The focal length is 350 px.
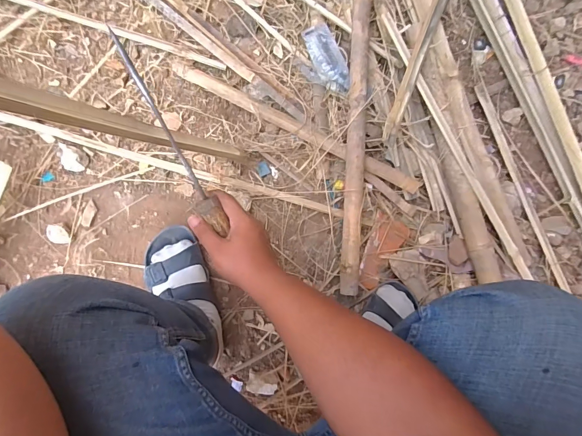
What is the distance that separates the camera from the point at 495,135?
0.729 metres

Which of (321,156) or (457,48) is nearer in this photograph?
(321,156)

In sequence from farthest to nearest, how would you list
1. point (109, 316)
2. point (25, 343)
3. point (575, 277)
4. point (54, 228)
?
1. point (575, 277)
2. point (54, 228)
3. point (109, 316)
4. point (25, 343)

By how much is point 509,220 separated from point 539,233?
0.260 feet

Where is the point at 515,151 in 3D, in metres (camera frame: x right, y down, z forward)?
(0.466, -0.136, 0.744)

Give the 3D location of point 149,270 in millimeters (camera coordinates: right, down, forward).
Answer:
(-261, 97, 622)

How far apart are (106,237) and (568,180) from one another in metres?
0.933

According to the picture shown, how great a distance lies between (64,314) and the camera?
0.818ft

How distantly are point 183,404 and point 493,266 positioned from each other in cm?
58.2

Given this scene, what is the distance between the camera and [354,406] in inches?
11.32

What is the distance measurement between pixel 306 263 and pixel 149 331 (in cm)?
42.2

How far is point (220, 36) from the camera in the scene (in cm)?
69.0

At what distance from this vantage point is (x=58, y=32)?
2.225ft

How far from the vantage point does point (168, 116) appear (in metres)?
0.689

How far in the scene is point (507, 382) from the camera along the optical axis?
0.942 ft

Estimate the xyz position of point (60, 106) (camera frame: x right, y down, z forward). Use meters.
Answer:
(-0.211, -0.101, 0.312)

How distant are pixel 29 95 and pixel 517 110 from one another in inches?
32.63

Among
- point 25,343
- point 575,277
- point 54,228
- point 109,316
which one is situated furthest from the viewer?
point 575,277

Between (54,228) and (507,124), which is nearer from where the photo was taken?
(54,228)

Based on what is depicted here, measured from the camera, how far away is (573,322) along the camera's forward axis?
286 millimetres

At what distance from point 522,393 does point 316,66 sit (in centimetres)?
60.7

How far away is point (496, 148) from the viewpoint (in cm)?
73.0
